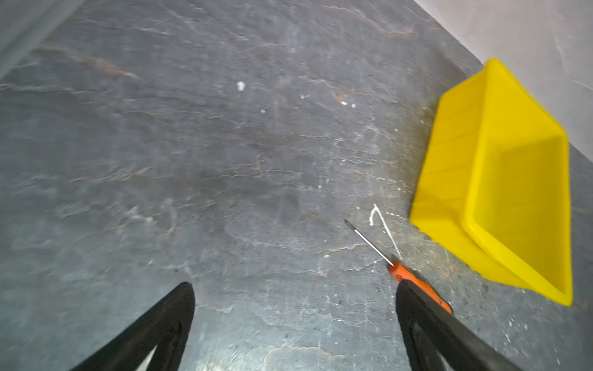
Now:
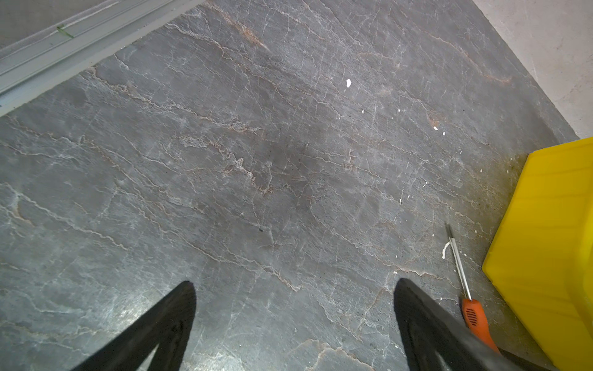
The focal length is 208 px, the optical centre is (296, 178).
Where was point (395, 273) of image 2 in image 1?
[326, 256]
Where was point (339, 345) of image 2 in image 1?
[283, 342]
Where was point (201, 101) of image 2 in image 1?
[69, 161]
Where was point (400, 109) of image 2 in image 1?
[304, 96]
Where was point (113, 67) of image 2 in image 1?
out of view
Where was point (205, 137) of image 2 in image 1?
[84, 199]
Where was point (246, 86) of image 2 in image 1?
[120, 127]
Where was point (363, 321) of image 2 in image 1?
[303, 311]
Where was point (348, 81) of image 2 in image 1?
[240, 83]
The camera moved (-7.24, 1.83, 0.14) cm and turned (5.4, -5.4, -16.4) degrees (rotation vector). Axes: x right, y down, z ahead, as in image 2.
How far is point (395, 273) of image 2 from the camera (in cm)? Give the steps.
In image 1: (326, 256)
Lens distortion: small, but non-square pixels can throw off triangulation
Depth by eye: about 20.6 cm
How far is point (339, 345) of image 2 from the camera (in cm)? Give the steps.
In image 1: (283, 342)
Lens distortion: small, but non-square pixels can throw off triangulation
Depth by eye: about 17.5 cm
